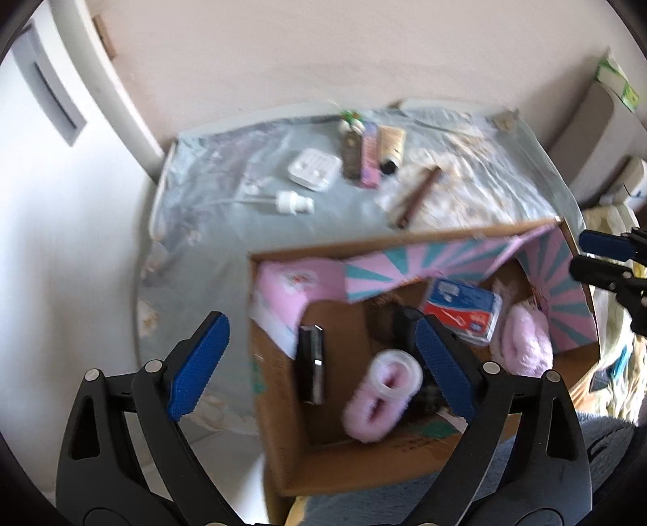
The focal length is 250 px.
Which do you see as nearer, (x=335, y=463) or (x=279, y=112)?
(x=335, y=463)

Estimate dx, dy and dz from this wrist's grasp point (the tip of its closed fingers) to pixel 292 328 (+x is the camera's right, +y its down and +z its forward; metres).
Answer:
(-0.026, 0.021, 0.084)

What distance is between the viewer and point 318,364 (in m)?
0.209

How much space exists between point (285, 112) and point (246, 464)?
447mm

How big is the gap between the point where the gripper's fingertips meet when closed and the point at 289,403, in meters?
0.095

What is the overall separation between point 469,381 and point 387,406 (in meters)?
0.146

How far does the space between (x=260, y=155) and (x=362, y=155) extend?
14.7 centimetres

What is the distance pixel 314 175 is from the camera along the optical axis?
307 mm

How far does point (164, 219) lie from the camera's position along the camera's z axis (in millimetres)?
277

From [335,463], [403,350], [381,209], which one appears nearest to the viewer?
[335,463]

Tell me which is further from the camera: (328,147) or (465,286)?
(328,147)

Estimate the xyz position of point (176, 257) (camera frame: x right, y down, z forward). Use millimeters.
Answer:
(-174, -9, 259)

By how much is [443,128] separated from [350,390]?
0.435m

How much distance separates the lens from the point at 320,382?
0.206 meters

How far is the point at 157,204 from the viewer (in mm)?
284

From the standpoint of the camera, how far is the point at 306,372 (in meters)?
0.208

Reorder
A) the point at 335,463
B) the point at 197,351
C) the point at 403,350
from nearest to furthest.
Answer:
the point at 197,351 < the point at 335,463 < the point at 403,350

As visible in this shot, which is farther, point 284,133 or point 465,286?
point 284,133

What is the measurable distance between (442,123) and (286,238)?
35.6 cm

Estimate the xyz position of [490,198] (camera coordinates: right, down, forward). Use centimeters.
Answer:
(26.8, -10.6, 31.7)

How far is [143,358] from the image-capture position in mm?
210

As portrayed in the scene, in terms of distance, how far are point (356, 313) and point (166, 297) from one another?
0.700 feet

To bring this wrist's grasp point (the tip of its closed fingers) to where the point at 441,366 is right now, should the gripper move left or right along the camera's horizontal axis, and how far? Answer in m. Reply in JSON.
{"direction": "right", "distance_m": 0.046}

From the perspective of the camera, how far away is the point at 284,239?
274 millimetres

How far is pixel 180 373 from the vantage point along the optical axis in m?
0.065

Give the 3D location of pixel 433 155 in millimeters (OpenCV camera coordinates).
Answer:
(176, -173, 336)

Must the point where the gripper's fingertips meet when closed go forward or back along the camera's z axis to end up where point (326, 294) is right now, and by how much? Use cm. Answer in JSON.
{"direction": "forward", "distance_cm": 10.8}
